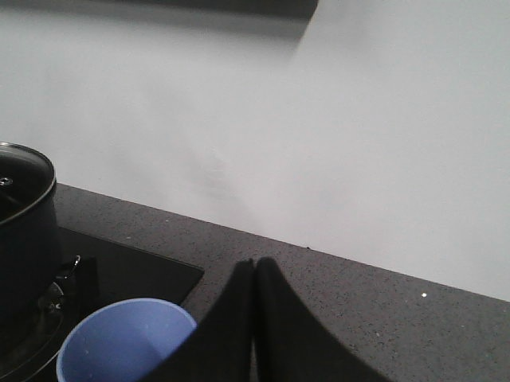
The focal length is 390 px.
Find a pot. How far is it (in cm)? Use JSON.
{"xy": [30, 255], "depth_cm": 30.6}
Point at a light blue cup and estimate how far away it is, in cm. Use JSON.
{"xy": [121, 342], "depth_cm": 27.6}
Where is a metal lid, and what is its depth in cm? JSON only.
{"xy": [27, 173], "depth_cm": 36.8}
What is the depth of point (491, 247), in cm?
43.9
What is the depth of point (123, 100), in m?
0.537
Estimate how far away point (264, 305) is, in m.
0.086
